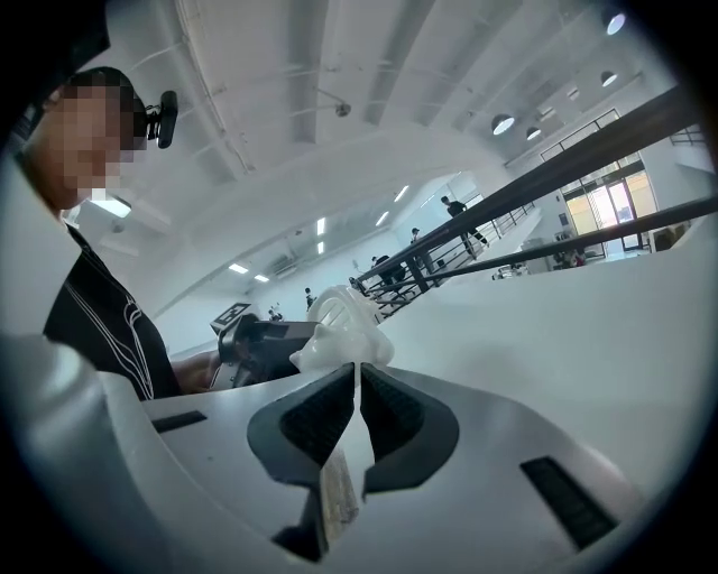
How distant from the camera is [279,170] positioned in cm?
244.9

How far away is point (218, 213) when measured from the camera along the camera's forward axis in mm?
2209

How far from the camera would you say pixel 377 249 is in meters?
5.71

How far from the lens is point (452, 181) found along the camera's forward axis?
497.1 centimetres

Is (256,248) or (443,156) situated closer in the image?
(256,248)

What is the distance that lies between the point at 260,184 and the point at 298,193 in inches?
27.22

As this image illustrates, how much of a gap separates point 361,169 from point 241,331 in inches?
135.99

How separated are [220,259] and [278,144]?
2.21m

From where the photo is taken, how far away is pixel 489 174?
4.03m

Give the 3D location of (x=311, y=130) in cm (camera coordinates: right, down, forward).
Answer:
(-85.2, -272.3, 231.8)

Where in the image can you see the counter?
(582,325)

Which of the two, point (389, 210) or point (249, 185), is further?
point (389, 210)

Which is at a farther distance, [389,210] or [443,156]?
[389,210]

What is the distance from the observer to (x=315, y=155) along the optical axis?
2.60 m

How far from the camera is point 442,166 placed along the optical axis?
3.32 metres

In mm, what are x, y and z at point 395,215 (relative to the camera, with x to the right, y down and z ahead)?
(1258, -2394, 5603)

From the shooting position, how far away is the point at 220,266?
7.406ft

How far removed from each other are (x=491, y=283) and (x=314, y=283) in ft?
17.32
